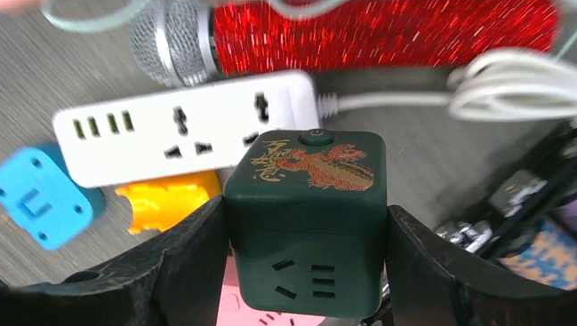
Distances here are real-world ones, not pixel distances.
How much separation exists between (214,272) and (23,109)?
0.769 feet

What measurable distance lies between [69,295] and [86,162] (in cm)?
21.9

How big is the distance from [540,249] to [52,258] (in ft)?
1.110

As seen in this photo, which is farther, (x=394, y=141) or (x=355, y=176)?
(x=394, y=141)

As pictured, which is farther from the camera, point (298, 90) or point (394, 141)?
point (394, 141)

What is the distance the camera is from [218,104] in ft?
0.750

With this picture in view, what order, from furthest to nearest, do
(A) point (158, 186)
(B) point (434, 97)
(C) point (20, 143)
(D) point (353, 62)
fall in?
(C) point (20, 143) > (A) point (158, 186) > (B) point (434, 97) > (D) point (353, 62)

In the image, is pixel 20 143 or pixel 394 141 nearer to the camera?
pixel 394 141

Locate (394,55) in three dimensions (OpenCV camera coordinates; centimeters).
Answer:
(5.8, -5.9, 20.8)

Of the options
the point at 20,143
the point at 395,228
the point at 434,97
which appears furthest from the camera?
the point at 20,143

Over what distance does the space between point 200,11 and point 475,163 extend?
196 millimetres

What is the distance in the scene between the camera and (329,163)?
0.137 metres

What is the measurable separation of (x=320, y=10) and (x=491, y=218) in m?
0.163

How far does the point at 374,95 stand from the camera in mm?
243

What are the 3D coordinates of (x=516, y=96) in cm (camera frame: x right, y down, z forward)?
(12.6, -3.7, 20.3)

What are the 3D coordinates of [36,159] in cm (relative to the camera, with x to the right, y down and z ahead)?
(-16.9, -0.2, 26.8)

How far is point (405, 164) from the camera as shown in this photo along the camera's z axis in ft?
0.844

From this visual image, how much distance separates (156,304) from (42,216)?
24.7 centimetres

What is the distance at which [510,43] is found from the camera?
0.199 metres

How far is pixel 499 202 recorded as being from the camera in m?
0.231

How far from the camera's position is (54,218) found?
0.275 m

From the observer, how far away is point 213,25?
20.7 centimetres

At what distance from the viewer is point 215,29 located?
206 mm
